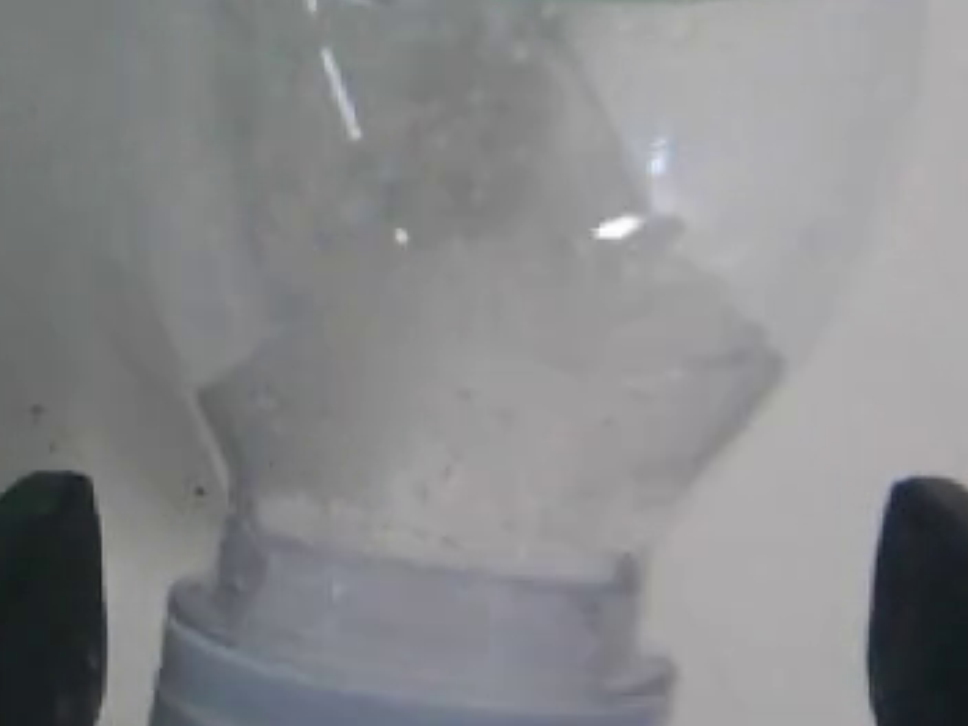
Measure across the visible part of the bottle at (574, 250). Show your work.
Physical size ≈ 8.3 cm
Edges: (158, 250), (856, 250)
Size in pixels = 856 - 158 = 698 px
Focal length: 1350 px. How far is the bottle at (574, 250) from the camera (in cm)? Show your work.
Depth = focal length · physical size / size in pixels = 1350 · 8.3 / 698 = 16.1 cm
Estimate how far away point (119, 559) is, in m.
0.140
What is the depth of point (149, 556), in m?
0.141
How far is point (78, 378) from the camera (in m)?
0.141
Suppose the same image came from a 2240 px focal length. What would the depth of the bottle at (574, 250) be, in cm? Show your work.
Depth = focal length · physical size / size in pixels = 2240 · 8.3 / 698 = 26.6 cm
